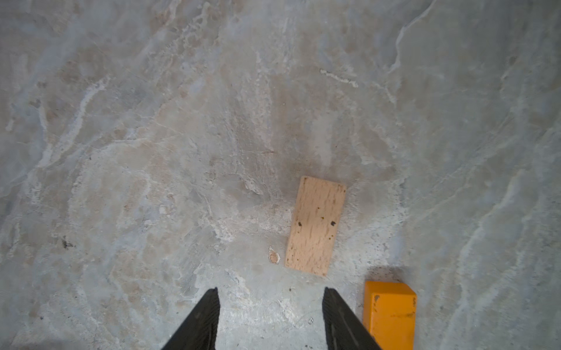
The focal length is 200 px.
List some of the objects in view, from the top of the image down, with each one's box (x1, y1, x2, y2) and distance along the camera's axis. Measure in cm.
- wooden block: [285, 176, 346, 276]; 13.0 cm
- orange block: [363, 281, 417, 350]; 13.1 cm

